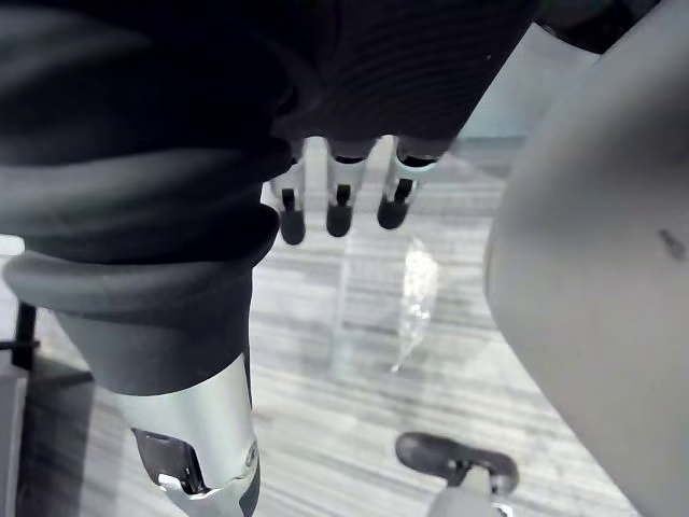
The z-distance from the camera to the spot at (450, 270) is 0.574 metres.
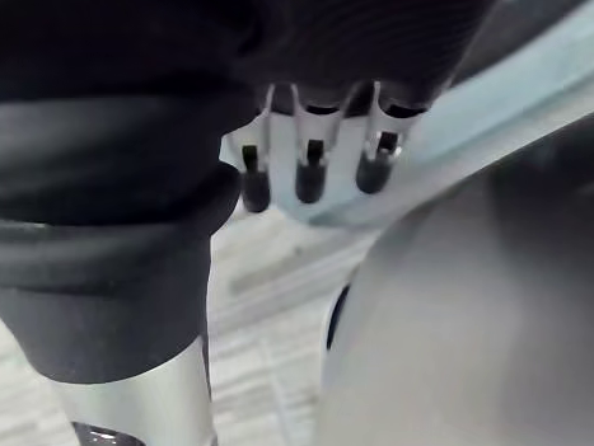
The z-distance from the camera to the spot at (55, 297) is 0.057 metres.
